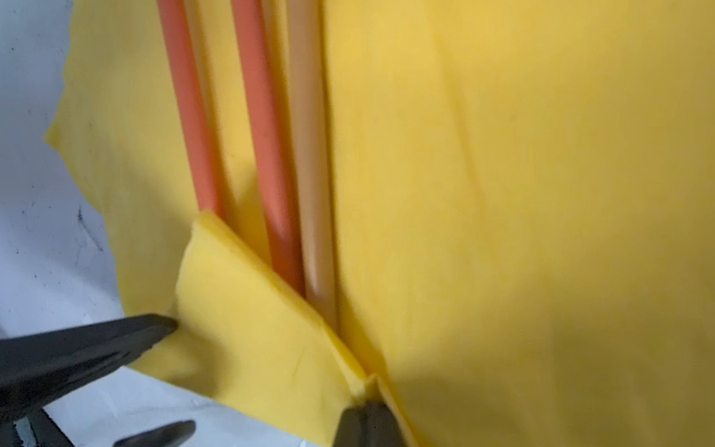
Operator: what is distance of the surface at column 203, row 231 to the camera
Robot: roughly 99 millimetres
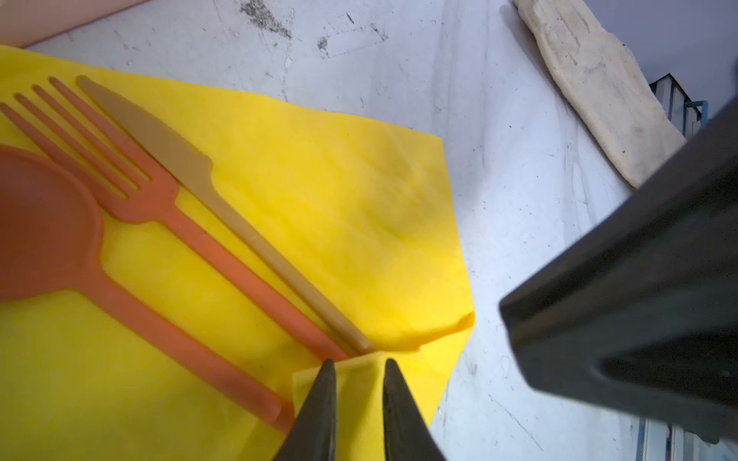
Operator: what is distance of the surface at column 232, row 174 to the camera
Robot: roughly 111 millimetres
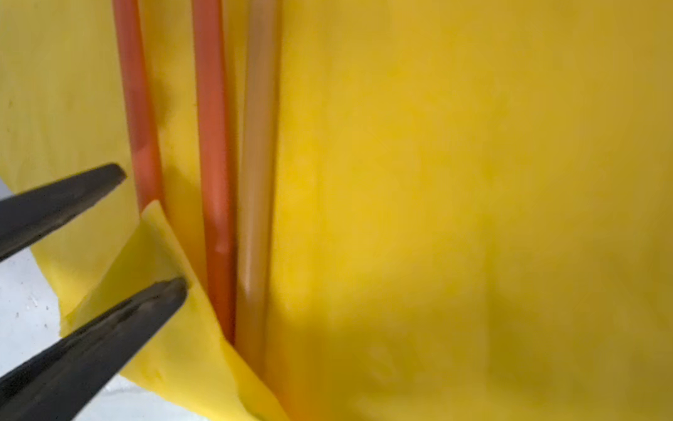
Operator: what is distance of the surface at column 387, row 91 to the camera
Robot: roughly 84 millimetres
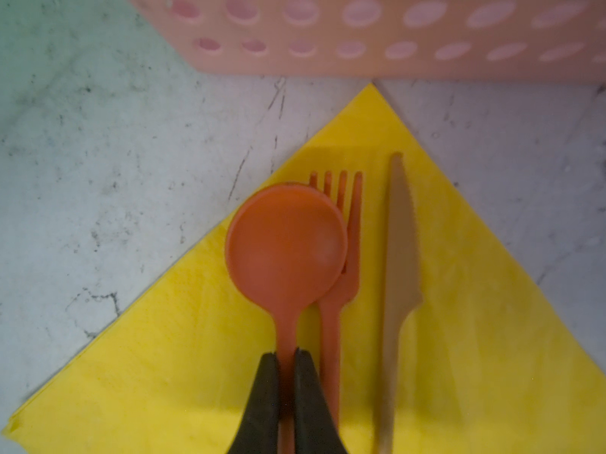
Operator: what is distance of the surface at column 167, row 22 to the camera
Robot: roughly 66 millimetres
